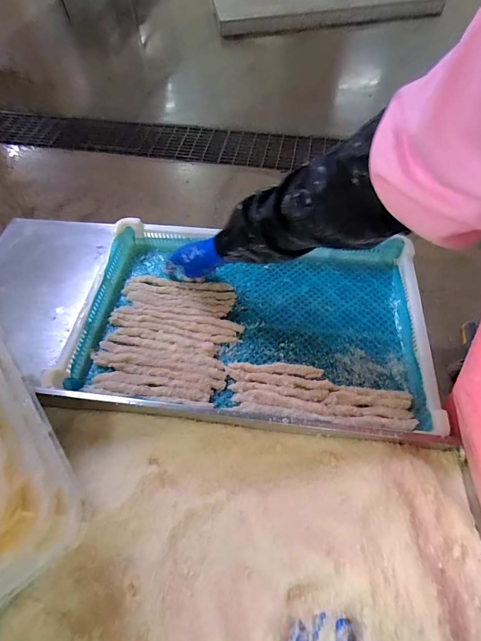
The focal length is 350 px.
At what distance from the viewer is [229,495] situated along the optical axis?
483 millimetres

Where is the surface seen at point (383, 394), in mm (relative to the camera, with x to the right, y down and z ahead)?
(223, 115, 540)

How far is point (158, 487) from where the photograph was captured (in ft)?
1.592

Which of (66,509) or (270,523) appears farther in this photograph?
(270,523)

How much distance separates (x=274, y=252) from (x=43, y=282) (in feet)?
1.709

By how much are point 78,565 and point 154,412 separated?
0.676ft

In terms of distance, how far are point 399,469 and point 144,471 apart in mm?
348

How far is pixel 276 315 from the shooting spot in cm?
64.4

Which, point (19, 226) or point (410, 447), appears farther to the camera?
point (19, 226)

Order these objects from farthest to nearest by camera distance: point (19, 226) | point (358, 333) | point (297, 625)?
point (19, 226)
point (358, 333)
point (297, 625)

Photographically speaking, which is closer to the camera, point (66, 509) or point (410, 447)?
point (66, 509)

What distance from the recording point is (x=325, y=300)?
65.9 cm

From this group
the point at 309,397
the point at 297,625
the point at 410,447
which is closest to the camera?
the point at 297,625

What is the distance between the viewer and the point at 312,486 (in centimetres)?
46.7

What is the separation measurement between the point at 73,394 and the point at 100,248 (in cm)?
39.1

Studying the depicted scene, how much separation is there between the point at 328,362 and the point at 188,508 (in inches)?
12.21

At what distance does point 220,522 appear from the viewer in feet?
1.546

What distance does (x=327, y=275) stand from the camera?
694 millimetres

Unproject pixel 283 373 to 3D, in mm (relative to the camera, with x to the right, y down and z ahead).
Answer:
(71, 88, 573)

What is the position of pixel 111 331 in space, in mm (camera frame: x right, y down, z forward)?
(-237, 20, 635)

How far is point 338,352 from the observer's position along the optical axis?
59.8 centimetres

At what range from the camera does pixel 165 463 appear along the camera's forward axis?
49.6 centimetres

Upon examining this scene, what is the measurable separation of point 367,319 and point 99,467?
50.6cm
